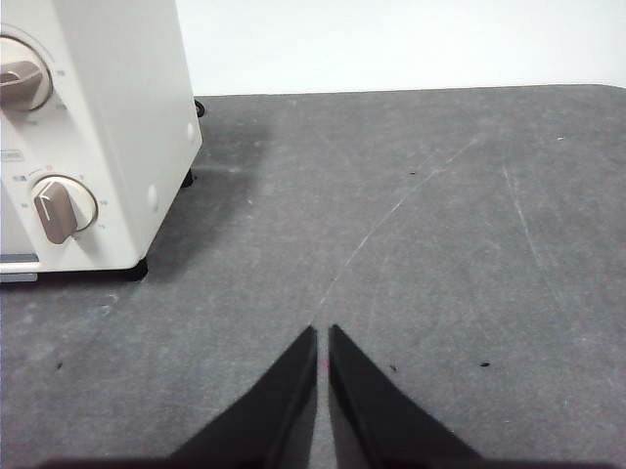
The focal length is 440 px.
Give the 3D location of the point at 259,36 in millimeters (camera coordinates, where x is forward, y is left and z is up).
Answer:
(640, 88, 285)

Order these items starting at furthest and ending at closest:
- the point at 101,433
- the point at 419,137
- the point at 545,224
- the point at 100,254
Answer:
1. the point at 419,137
2. the point at 545,224
3. the point at 100,254
4. the point at 101,433

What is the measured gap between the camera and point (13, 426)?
0.748 feet

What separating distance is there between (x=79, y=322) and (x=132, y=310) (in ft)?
0.107

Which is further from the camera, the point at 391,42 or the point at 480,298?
the point at 391,42

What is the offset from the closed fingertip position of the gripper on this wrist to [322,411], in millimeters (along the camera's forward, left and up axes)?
(108, 0, -64)

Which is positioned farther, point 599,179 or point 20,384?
point 599,179

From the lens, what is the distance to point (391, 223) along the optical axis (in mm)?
376

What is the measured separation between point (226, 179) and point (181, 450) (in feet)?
1.324

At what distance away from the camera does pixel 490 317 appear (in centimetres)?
28.4

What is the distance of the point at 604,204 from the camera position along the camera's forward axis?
39.0 cm

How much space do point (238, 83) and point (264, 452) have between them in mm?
675

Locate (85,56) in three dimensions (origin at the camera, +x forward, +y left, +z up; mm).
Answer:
(228, 121, 91)

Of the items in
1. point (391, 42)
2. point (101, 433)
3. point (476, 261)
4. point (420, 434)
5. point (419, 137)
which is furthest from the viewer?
point (391, 42)

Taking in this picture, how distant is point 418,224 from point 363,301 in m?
0.107

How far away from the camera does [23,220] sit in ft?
0.877

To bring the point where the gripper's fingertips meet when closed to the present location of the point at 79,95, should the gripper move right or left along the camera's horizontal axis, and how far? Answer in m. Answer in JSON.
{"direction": "left", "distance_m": 0.124}

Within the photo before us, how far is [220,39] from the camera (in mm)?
641

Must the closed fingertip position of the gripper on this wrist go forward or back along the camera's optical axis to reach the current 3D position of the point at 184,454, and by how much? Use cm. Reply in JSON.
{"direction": "back", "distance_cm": 5.8}

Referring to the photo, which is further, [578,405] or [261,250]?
[261,250]

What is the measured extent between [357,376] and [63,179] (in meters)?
0.231

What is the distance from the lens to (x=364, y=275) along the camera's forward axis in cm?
32.2

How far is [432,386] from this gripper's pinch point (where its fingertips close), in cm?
14.4

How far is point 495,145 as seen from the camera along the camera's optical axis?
0.504 m

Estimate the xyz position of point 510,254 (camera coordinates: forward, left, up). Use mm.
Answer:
(337, -144, -16)

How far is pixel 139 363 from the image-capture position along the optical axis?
26.0cm

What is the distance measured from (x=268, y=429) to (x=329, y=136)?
0.494m
